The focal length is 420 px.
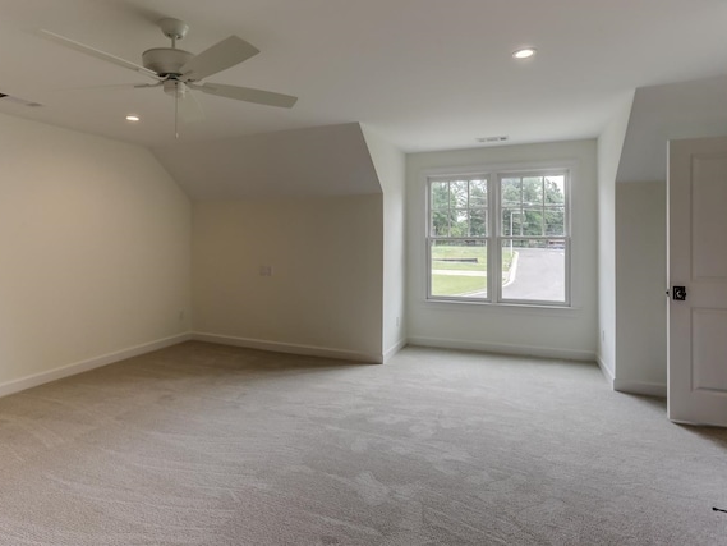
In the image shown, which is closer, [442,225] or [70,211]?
[70,211]

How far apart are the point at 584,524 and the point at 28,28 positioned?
3.83 metres

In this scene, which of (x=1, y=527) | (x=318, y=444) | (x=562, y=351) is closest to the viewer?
(x=1, y=527)

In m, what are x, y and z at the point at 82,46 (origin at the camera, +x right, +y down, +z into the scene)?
(-1.20, -0.97, 1.77)

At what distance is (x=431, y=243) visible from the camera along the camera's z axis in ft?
18.6

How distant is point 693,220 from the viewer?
10.4ft

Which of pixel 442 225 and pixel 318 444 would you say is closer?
pixel 318 444

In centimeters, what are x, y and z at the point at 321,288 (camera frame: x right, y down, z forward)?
(-52, 19, 519)

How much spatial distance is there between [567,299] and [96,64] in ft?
16.6

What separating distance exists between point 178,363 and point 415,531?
359cm

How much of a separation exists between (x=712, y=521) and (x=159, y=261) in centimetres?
560

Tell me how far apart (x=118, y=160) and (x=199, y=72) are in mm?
3317

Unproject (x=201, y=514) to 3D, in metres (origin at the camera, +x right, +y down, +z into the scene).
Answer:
(-0.82, 1.22, 2.11)

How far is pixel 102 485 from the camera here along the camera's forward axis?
235 cm

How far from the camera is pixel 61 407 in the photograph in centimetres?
345

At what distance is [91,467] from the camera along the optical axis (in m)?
2.54

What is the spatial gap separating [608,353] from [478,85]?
2946mm

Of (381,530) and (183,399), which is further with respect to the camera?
(183,399)

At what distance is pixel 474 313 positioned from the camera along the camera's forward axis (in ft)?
17.8

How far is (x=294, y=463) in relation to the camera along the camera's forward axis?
2.62m

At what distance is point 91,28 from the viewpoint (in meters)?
2.23

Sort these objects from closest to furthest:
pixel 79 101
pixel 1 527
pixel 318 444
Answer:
1. pixel 1 527
2. pixel 318 444
3. pixel 79 101

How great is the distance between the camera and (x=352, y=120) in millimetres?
4030
